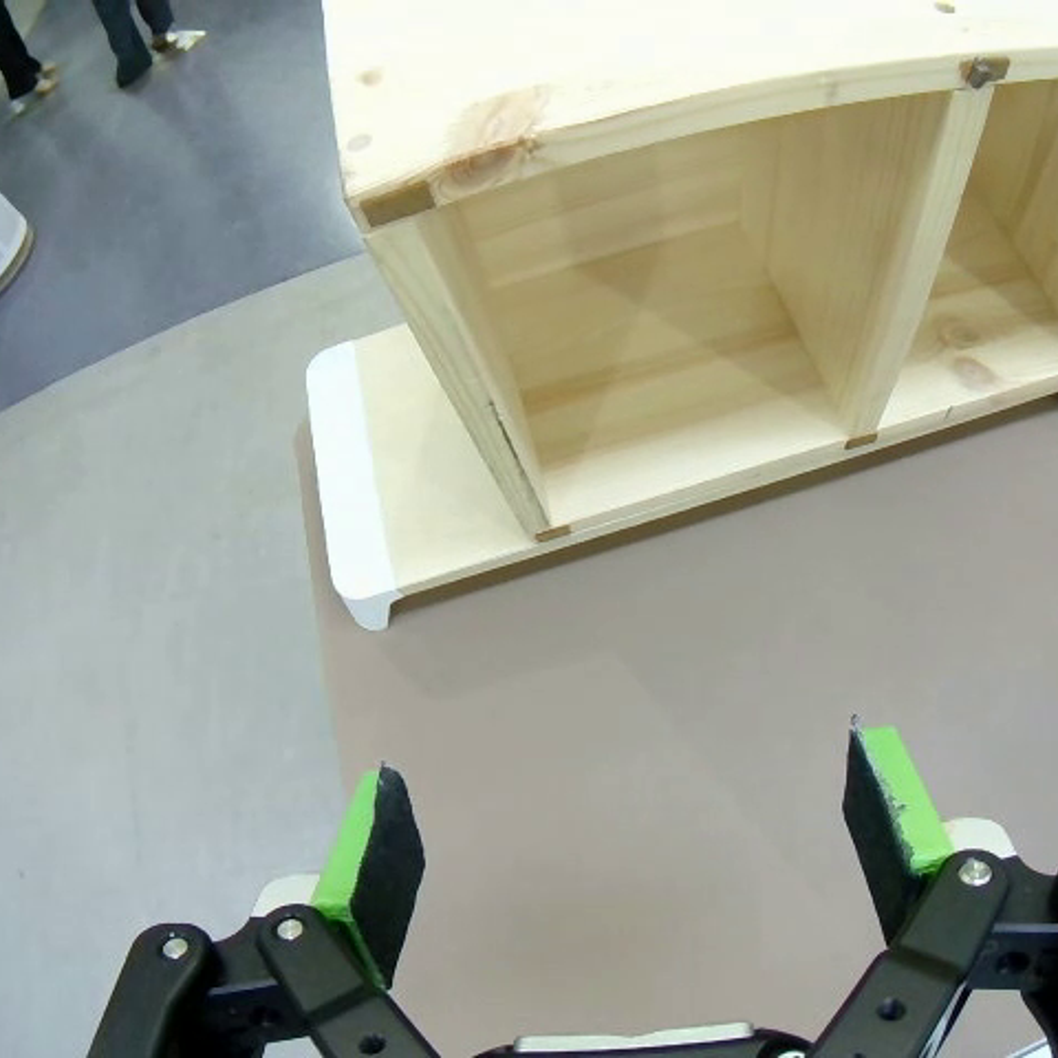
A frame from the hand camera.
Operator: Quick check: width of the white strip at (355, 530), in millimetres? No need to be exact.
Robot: 37 millimetres.
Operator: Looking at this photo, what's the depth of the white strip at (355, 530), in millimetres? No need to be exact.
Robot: 494 millimetres.
